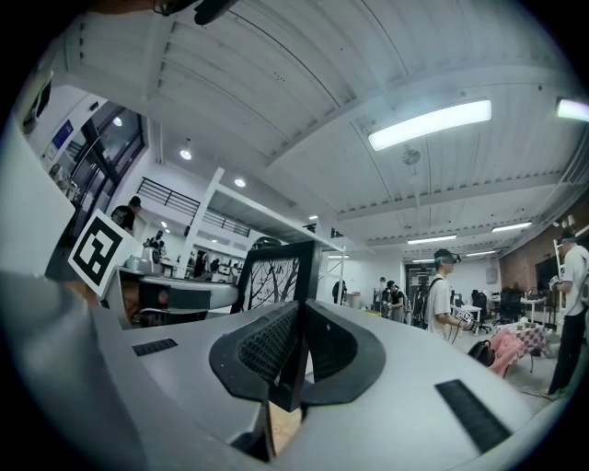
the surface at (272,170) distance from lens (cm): 189.1
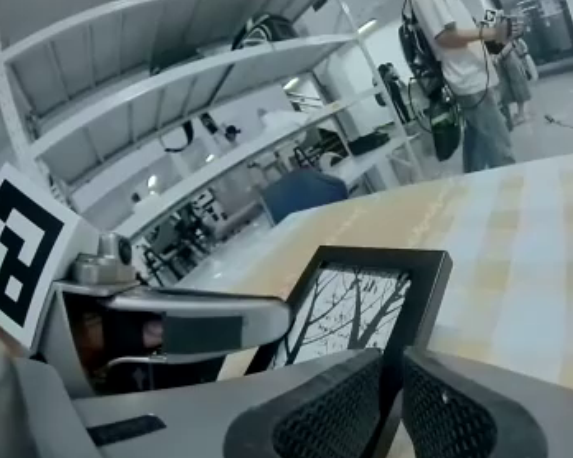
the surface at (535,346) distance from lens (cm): 8.4
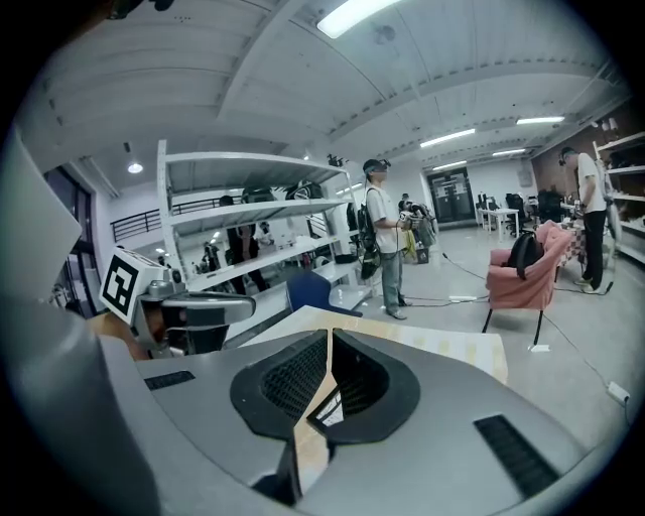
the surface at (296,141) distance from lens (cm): 209.2
